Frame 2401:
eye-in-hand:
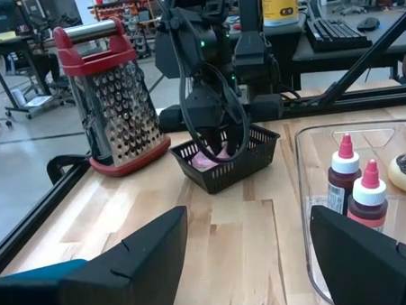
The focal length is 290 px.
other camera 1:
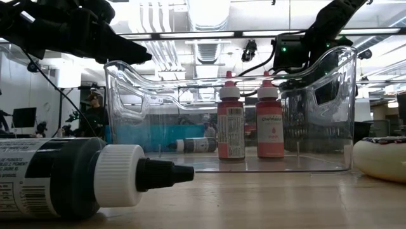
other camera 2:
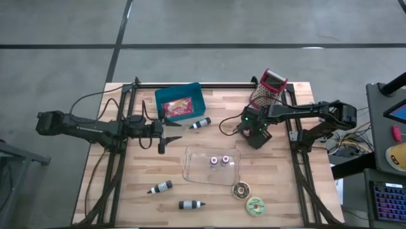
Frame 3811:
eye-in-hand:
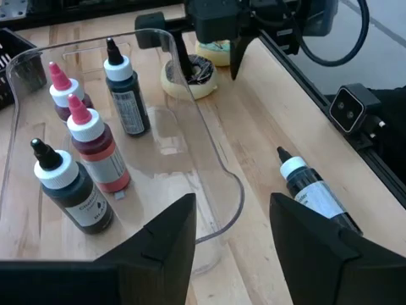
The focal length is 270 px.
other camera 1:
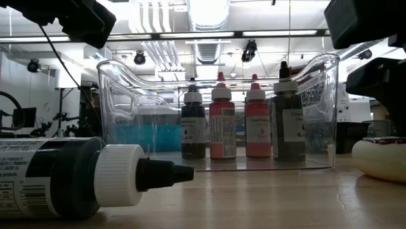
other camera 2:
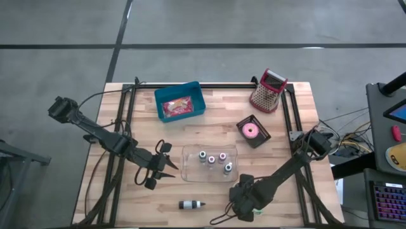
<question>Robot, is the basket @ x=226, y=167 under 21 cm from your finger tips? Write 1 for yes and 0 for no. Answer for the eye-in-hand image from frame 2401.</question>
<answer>0</answer>
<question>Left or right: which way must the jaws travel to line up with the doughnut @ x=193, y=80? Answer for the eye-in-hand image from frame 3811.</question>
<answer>Left, that's it.</answer>
